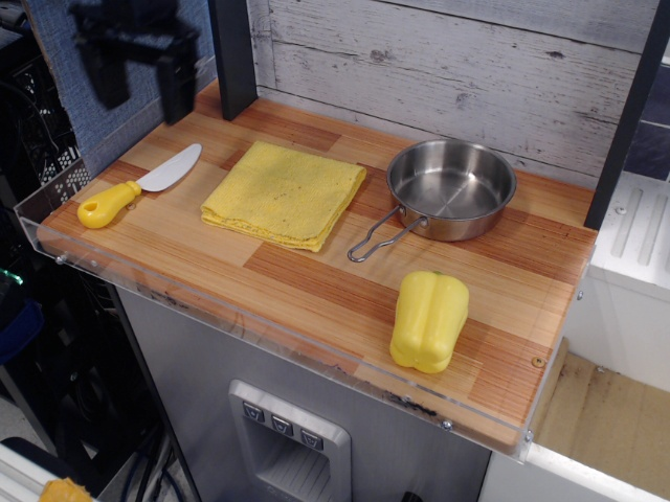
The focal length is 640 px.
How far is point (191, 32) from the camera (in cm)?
40.3
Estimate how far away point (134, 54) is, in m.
0.429
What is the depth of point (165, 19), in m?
0.420
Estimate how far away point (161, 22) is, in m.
0.416
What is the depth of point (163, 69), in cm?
41.3
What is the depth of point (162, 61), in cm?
40.9
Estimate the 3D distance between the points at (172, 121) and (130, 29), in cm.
6.4
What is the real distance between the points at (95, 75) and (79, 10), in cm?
4.3
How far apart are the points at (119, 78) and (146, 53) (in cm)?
5.0
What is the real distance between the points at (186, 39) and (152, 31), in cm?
2.4
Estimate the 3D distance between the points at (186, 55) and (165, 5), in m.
0.043
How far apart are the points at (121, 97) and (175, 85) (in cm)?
7.4
